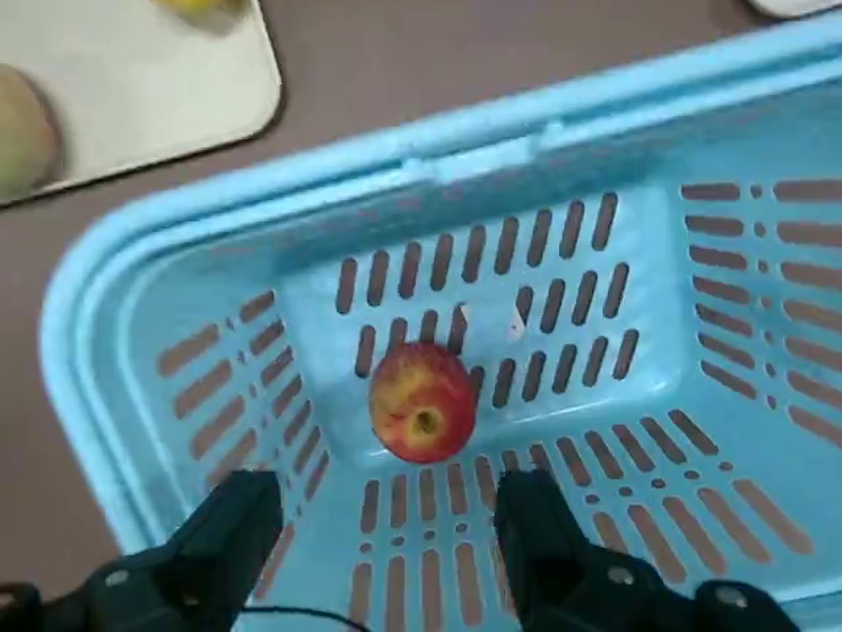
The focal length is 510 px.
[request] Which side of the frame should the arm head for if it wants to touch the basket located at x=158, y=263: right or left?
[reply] left
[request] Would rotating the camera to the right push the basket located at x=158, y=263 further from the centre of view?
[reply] yes
